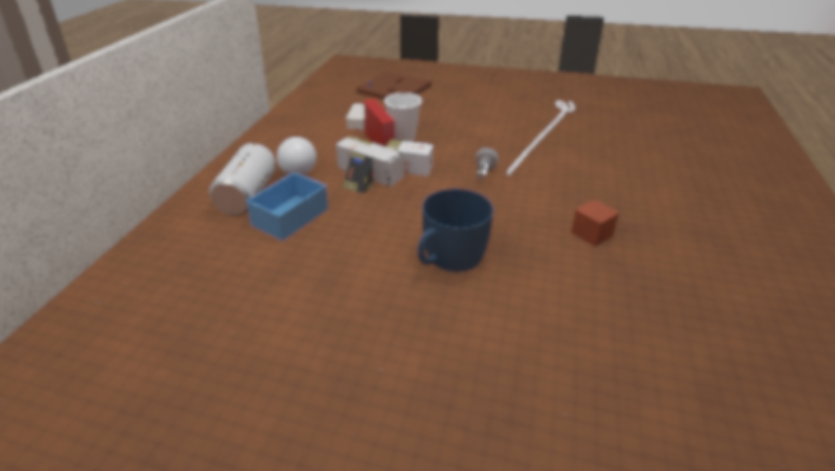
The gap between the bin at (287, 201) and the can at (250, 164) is 11 millimeters.
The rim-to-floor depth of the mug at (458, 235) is 76 millimeters.
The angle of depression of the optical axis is 37 degrees.
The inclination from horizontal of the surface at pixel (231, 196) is 89 degrees.
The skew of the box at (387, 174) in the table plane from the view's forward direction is 57 degrees.
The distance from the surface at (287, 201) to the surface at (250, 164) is 82 millimeters.
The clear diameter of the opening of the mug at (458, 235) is 89 millimeters.
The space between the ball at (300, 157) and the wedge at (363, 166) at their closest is 61 millimeters.
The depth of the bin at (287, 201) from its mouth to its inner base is 42 millimeters.
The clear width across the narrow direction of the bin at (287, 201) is 65 millimeters.
